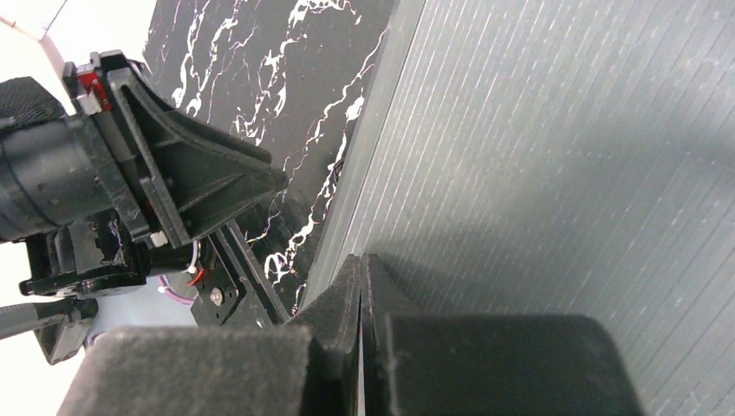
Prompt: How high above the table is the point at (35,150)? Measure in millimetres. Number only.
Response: 175

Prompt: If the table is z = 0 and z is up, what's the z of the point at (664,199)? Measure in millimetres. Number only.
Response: 99

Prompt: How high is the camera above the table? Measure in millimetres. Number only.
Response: 219

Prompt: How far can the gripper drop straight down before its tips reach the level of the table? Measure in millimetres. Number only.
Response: 105

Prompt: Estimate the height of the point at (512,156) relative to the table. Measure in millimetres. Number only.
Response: 100

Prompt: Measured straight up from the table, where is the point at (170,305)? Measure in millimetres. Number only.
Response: 0

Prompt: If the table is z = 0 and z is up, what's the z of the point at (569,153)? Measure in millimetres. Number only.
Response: 100

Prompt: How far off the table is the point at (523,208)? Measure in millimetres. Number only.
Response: 100

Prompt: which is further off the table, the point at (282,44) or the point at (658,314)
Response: point at (658,314)

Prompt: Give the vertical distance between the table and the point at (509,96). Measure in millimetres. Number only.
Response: 99

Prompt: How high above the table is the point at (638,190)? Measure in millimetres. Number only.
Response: 100

